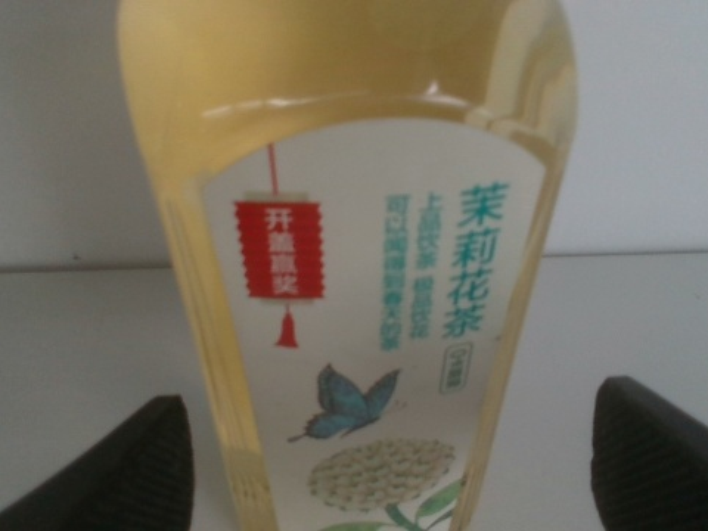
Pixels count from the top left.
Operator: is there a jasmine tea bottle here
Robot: Yes.
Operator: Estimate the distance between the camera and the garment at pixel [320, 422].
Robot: No garment in view, so I can't say.
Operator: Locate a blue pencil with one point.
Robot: I can't find the blue pencil in this picture.
